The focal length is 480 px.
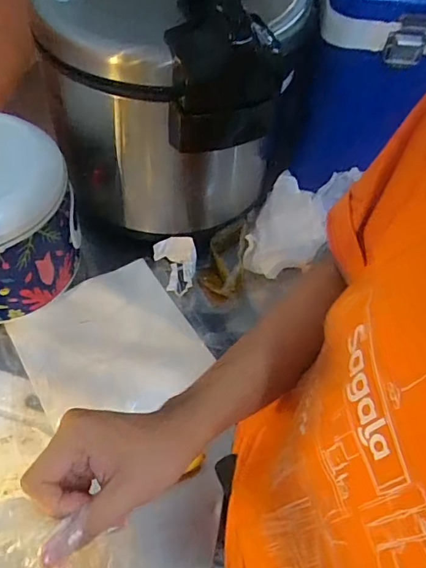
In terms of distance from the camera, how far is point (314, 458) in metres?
0.311

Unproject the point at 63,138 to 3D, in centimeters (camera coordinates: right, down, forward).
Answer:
(-23.5, -22.7, 73.2)

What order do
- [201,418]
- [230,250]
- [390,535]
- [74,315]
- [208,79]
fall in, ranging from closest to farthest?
[390,535], [201,418], [208,79], [74,315], [230,250]

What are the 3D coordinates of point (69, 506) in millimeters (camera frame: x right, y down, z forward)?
(-91, 141, 297)

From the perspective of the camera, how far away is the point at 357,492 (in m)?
0.274

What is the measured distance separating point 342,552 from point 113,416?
16.7 cm

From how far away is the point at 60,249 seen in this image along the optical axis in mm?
692

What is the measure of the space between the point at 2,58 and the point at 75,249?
0.788 m

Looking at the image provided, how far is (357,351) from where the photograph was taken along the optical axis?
0.289 meters

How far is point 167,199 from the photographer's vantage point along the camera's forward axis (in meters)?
0.753

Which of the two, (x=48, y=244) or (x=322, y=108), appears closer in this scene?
(x=48, y=244)

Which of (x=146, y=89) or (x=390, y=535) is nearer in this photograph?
(x=390, y=535)

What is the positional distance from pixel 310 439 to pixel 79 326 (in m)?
0.501

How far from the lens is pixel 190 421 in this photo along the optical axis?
1.122 ft

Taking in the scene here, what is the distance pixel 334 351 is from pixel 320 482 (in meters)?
0.089

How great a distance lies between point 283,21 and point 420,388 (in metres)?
0.554

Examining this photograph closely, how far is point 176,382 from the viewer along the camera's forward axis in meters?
0.708

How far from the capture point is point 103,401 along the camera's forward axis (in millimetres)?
673

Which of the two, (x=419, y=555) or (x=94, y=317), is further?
(x=94, y=317)

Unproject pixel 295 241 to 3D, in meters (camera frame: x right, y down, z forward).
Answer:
(0.133, -0.069, 0.796)

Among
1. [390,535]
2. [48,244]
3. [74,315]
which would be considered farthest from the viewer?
[74,315]

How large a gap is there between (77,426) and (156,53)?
1.539 feet

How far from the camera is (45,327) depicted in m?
0.719
